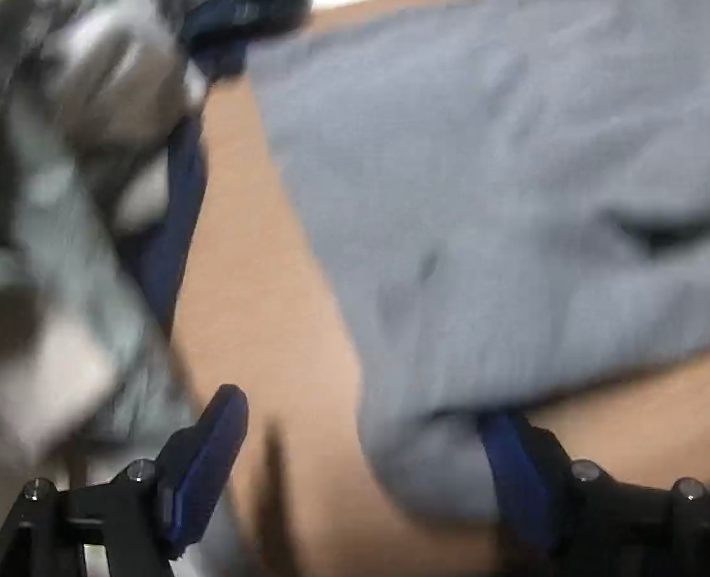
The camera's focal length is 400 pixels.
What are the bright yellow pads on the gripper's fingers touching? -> The pads on the fingers are dark blue, not yellow, and the right one is against the grey cloth.
Estimate the distance between the camera and pixel 172,93. Report lengths in centimeters. A rough figure will do. -> 20 centimeters
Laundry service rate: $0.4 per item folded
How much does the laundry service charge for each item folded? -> $0.4 per item
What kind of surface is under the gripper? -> It is a flat, tan surface that looks like a wooden tabletop.
From the camera's point of view, is the tan table near 260,279 more than 30 centimeters away? -> no
How far away does pixel 401,532 sit from the point where this was shot, in centimeters? A rough figure will do. -> 12 centimeters
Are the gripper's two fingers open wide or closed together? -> open wide
